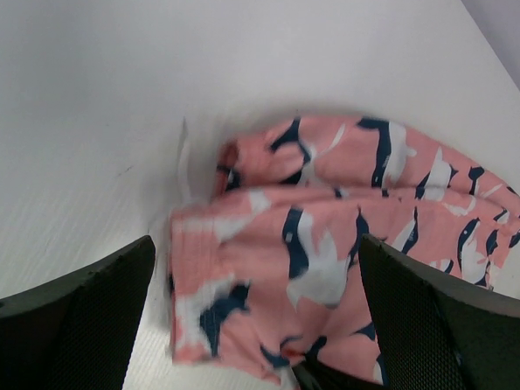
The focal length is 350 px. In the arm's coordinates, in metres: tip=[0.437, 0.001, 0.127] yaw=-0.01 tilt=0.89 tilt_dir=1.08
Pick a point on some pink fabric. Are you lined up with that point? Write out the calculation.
Pink fabric: at (268, 294)
Where the gripper would land if it went straight down: (189, 212)
Error right in the image: about 0.064 m
Error up in the image: about -0.070 m
Image right, in the arm's axes = (cos(yaw), sin(yaw)) = (cos(-0.01), sin(-0.01)) = (1.000, -0.010)
Image up, in the arm's axes = (-sin(yaw), cos(yaw)) = (0.010, 1.000)
Move = error right * image right + error up * image up = 0.064 * (1.000, -0.010) + (-0.070) * (0.010, 1.000) = (0.063, -0.071) m
Goal = tip + move = (0.437, 0.001) + (0.063, -0.071) = (0.500, -0.070) m
Length of the move = sqrt(0.063^2 + (-0.071)^2) = 0.095 m
Lined up (within 0.02 m)? 0.095 >= 0.02, so no
